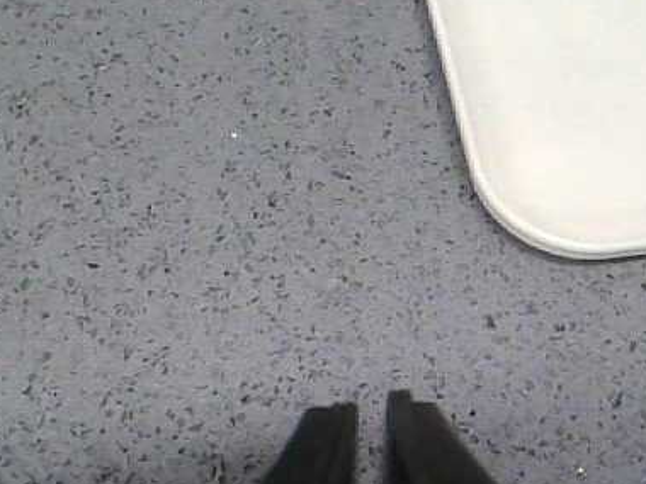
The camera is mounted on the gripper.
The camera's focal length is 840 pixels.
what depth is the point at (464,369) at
9.1 in
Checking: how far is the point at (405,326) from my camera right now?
9.3 in
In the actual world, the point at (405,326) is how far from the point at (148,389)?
2.8 in
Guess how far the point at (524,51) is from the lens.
11.3 in
